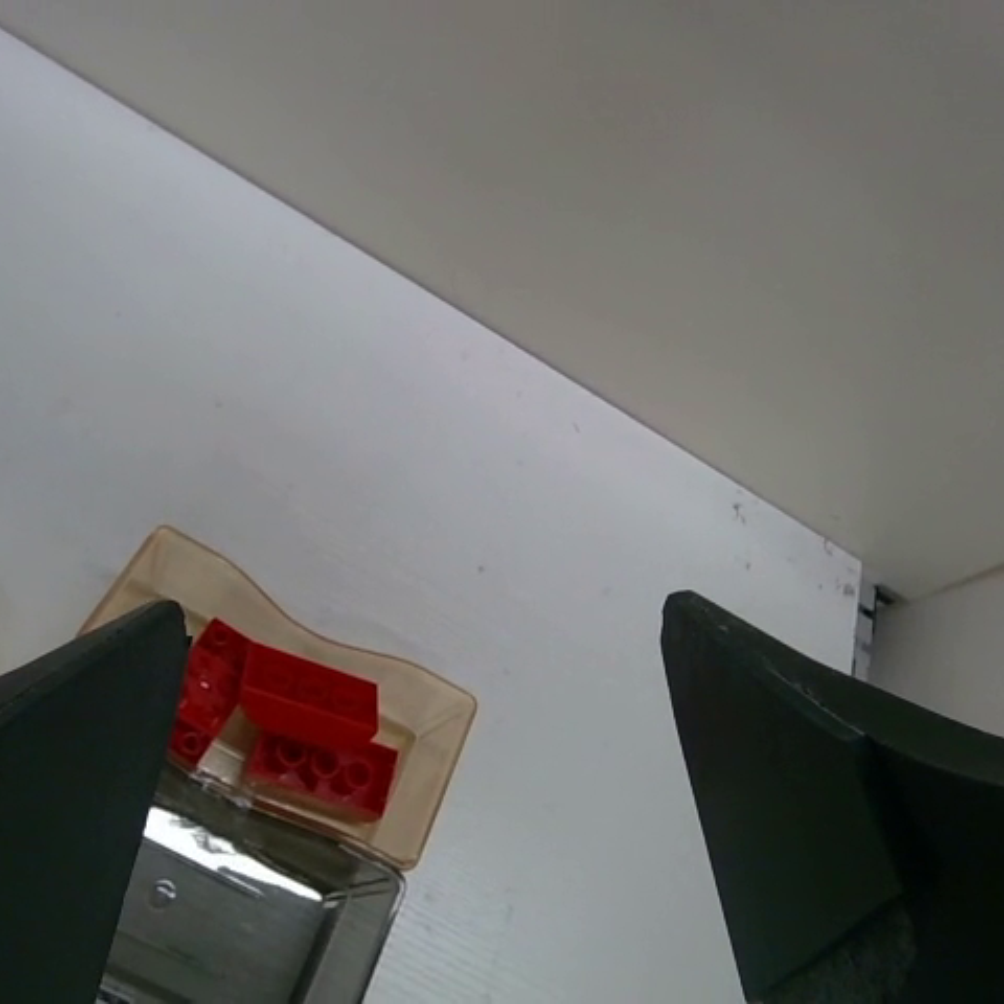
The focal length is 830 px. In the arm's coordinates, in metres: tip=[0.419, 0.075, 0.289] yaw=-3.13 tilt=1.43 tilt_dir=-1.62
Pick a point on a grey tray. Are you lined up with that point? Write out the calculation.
Grey tray: pixel (249, 908)
Where the gripper would land if it went straight down: (209, 847)
Offset right in the image ≈ 0.021 m
Offset up in the image ≈ -0.023 m
Image right, in the arm's axes = (cos(yaw), sin(yaw)) = (cos(-3.13), sin(-3.13)) = (-1.000, -0.012)
Image up, in the arm's axes = (-sin(yaw), cos(yaw)) = (0.012, -1.000)
Move = offset right × image right + offset up × image up = 0.021 × (-1.000, -0.012) + (-0.023) × (0.012, -1.000) = (-0.021, 0.023) m
Target = tip + move = (0.419, 0.075) + (-0.021, 0.023) = (0.398, 0.098) m
Distance to move = √((-0.021)² + 0.023²) = 0.031 m
Lined up (within 0.02 m)? 0.031 ≥ 0.02, so no
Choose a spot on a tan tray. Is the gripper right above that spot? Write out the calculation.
Tan tray: pixel (427, 712)
Where the gripper would land if it went straight down: (209, 847)
Offset right in the image ≈ 0.088 m
Offset up in the image ≈ 0.061 m
Image right, in the arm's axes = (cos(yaw), sin(yaw)) = (cos(-3.13), sin(-3.13)) = (-1.000, -0.012)
Image up, in the arm's axes = (-sin(yaw), cos(yaw)) = (0.012, -1.000)
Move = offset right × image right + offset up × image up = 0.088 × (-1.000, -0.012) + 0.061 × (0.012, -1.000) = (-0.087, -0.062) m
Target = tip + move = (0.419, 0.075) + (-0.087, -0.062) = (0.332, 0.013) m
Distance to move = √((-0.087)² + (-0.062)²) = 0.107 m
Lined up (within 0.02 m)? 0.107 ≥ 0.02, so no
